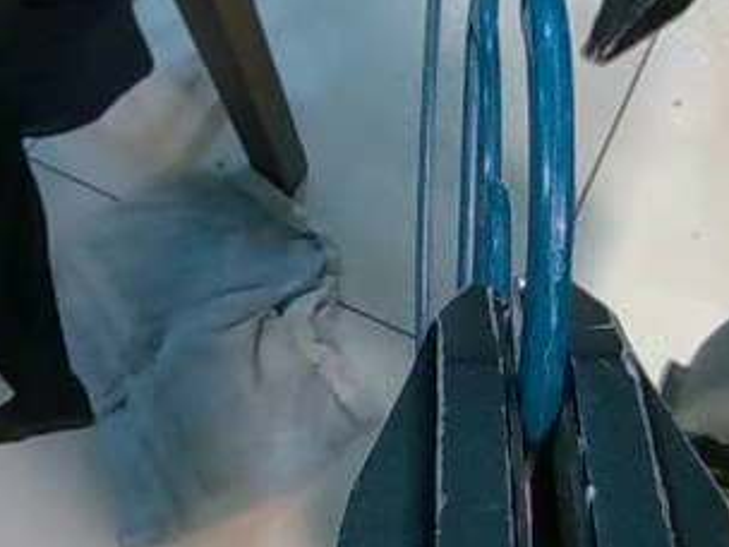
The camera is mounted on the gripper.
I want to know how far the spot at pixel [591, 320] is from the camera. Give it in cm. 8.9 centimetres
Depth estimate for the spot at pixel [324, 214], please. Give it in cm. 98.6 centimetres
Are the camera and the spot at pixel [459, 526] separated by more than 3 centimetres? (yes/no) yes
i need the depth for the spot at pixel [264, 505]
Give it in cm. 88.2 centimetres
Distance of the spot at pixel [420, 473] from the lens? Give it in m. 0.078 metres
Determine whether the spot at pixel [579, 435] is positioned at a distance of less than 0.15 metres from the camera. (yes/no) yes
